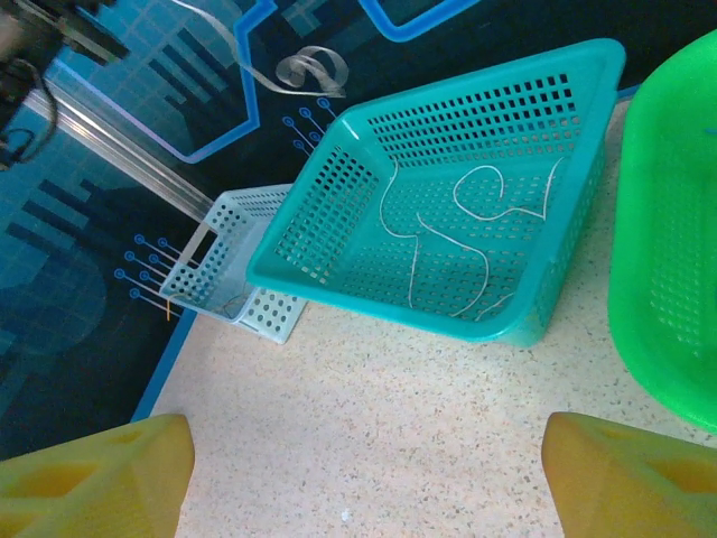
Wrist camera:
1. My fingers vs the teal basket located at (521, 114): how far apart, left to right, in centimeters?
For the teal basket located at (521, 114): 15.2 centimeters to the right.
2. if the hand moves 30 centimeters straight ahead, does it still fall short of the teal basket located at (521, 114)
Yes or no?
yes
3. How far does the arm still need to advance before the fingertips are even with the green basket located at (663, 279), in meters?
Something like 0.156 meters.
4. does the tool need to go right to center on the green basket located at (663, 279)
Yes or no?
yes
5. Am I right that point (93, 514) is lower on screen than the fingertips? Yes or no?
Yes.
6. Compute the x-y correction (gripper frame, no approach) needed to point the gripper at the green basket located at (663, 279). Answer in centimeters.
The alignment correction needed for the green basket located at (663, 279) in the end effector's frame is 17.3 centimeters to the right and 4.2 centimeters down.
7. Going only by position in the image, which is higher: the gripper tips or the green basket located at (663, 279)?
In the image, the green basket located at (663, 279) appears higher than the gripper tips.
